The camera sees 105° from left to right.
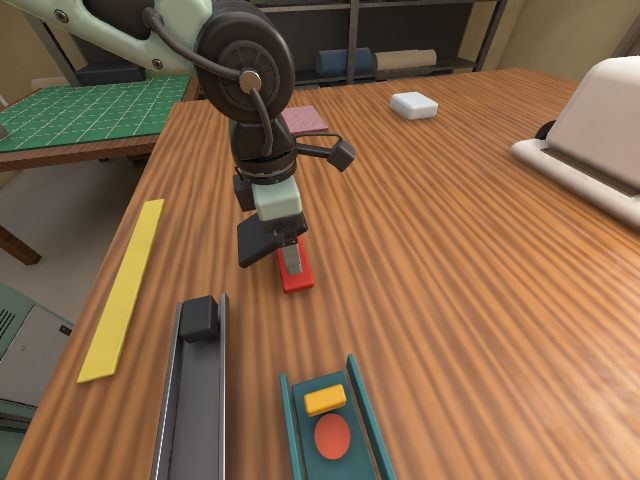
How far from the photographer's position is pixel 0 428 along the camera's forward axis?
2.068ft

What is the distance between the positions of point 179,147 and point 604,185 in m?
1.261

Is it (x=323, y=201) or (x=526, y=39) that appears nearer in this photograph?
(x=323, y=201)

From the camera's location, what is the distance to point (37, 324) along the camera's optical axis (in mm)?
786

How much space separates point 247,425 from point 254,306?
17.5 cm

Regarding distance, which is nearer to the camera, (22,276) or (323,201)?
(323,201)

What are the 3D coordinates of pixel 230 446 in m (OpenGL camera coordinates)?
(-0.111, -0.257, -0.304)

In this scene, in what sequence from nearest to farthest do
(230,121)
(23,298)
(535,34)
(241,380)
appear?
(230,121) → (241,380) → (23,298) → (535,34)

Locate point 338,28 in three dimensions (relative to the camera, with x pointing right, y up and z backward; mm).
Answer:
(181, 2064, -2386)

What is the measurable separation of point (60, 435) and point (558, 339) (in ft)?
2.409

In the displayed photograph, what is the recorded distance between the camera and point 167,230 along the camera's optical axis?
58.9cm

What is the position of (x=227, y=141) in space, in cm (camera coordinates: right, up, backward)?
(-34.8, 37.1, -92.0)

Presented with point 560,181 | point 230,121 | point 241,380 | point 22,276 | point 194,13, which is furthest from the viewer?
point 22,276

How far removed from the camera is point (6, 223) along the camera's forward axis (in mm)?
1835

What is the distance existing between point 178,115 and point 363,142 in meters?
0.865

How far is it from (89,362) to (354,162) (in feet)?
2.510

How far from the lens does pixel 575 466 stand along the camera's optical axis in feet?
0.954

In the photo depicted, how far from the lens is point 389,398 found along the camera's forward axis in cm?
34.2

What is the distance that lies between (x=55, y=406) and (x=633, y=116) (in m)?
1.189

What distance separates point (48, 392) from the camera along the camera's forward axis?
1.168ft

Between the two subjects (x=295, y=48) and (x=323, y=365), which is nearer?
(x=323, y=365)

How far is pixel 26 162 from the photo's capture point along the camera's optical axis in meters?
1.134

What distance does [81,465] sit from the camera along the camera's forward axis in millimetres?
300
